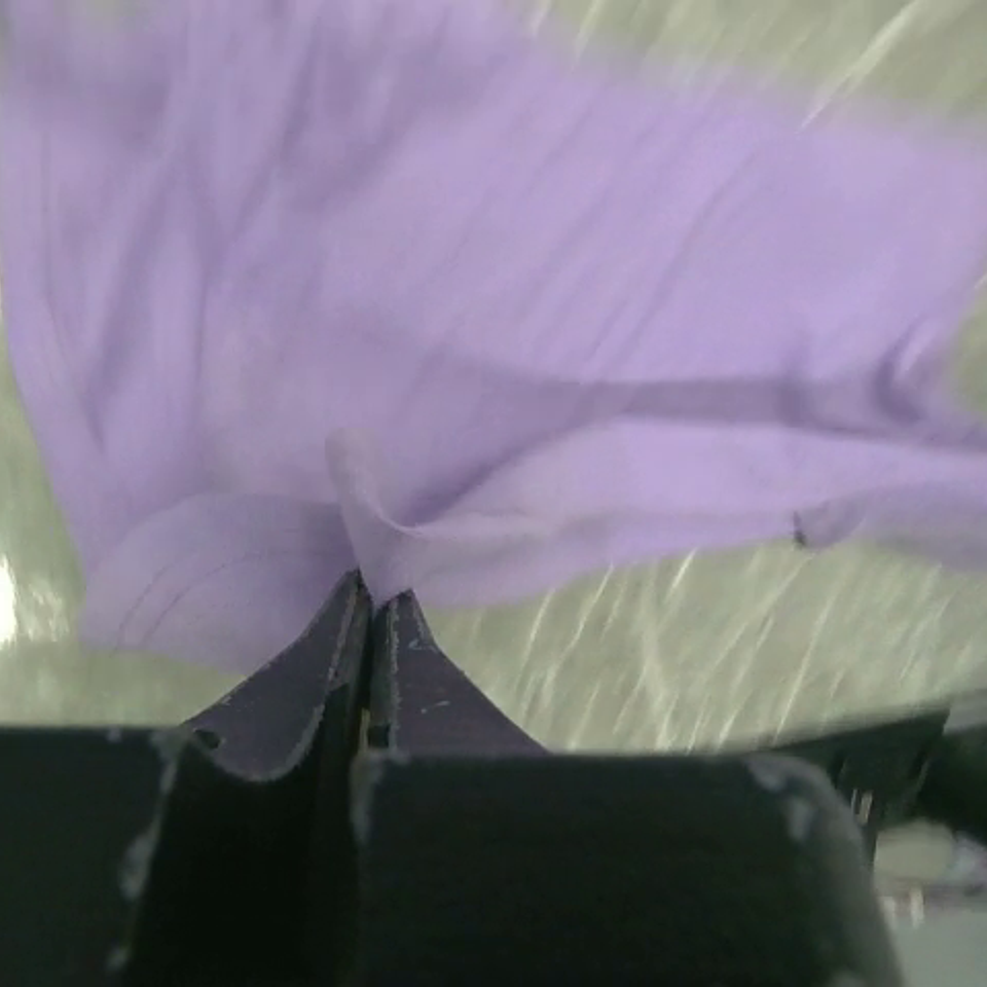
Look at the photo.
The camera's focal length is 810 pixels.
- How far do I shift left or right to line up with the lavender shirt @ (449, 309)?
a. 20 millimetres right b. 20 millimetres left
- a. 20 millimetres right
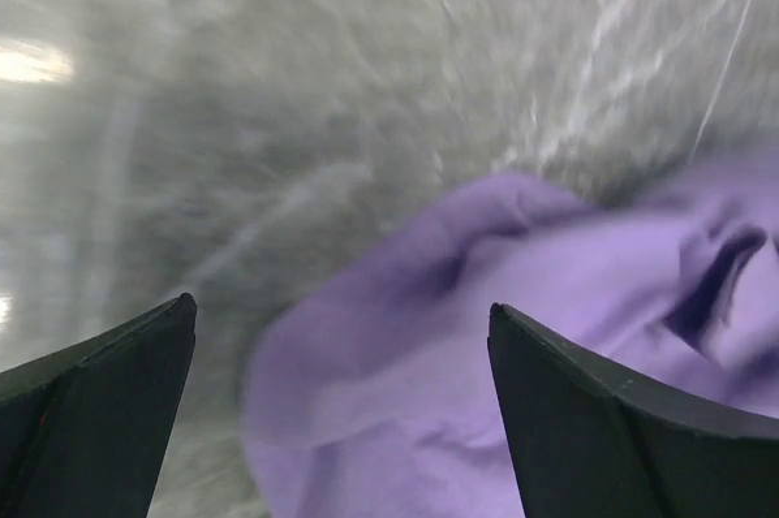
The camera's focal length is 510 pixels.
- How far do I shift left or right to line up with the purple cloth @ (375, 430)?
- 13 millimetres right
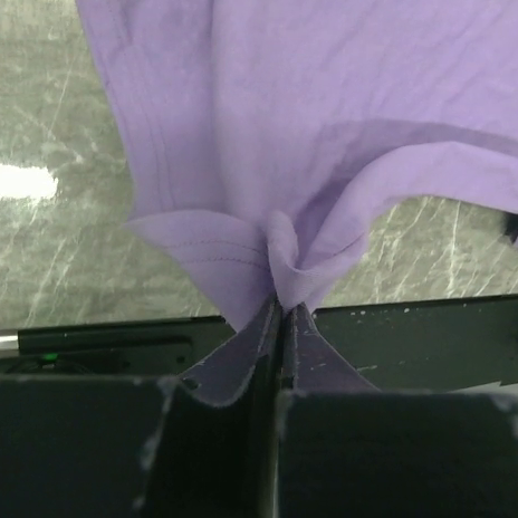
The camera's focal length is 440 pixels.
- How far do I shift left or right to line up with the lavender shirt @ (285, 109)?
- 10 millimetres left
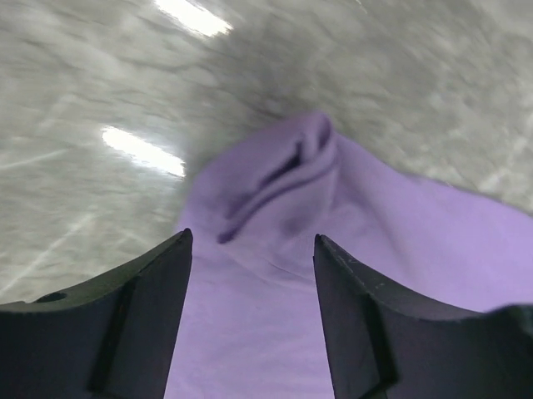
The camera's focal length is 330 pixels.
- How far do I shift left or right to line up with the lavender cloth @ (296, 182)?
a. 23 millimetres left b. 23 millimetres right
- b. 23 millimetres right
